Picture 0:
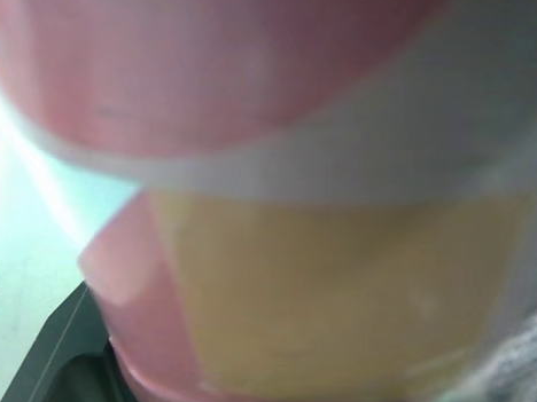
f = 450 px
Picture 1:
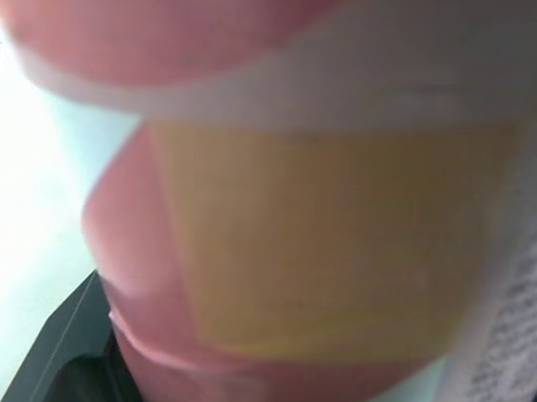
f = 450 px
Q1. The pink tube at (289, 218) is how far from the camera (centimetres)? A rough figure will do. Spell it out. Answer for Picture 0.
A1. five centimetres

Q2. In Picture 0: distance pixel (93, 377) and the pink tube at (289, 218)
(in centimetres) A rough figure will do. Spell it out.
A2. four centimetres

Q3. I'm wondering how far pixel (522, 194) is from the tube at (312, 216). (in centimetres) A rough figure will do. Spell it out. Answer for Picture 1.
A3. two centimetres

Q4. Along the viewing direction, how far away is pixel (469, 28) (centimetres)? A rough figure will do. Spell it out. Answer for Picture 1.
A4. four centimetres

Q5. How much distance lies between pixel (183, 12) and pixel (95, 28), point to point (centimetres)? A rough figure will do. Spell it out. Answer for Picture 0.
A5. one centimetre

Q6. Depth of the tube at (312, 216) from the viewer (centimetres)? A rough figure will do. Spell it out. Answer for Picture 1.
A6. five centimetres

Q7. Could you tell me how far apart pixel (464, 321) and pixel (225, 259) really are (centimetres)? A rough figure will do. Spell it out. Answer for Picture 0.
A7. three centimetres

